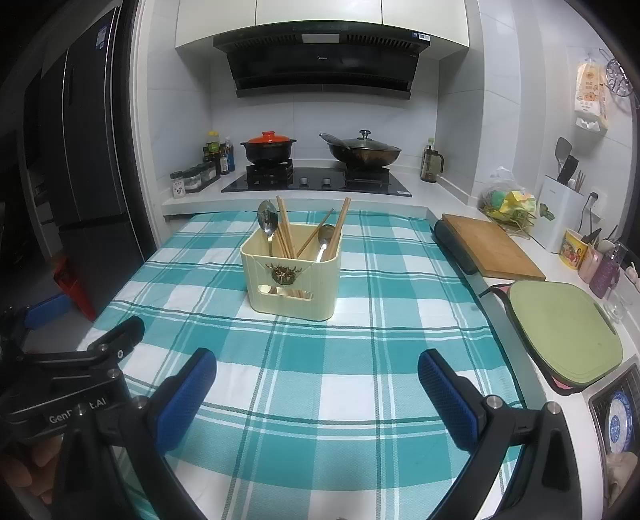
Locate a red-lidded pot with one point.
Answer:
[269,146]

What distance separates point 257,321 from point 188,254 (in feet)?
1.14

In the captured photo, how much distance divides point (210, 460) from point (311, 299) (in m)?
0.29

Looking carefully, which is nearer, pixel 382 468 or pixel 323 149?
pixel 382 468

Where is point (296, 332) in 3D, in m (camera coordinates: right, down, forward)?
(-0.034, 0.095, 0.411)

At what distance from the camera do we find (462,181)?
0.88m

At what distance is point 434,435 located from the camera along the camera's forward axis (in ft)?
0.82

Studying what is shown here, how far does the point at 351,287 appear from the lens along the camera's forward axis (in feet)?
1.67

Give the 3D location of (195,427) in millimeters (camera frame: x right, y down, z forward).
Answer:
(-165, 205, 259)

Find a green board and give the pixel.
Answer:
(564, 327)

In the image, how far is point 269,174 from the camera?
0.99 metres

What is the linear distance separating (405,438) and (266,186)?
940mm

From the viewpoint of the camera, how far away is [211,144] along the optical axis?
3.492 ft

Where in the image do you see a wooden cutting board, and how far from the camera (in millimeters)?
(492, 246), 515 millimeters

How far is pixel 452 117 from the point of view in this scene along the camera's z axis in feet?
2.81

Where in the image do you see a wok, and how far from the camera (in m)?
(361, 152), 0.859 m

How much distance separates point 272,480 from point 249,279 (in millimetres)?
315

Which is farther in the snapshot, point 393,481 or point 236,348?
point 236,348

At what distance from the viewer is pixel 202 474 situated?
204 millimetres

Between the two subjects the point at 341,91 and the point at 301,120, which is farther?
the point at 301,120

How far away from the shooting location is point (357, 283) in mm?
519
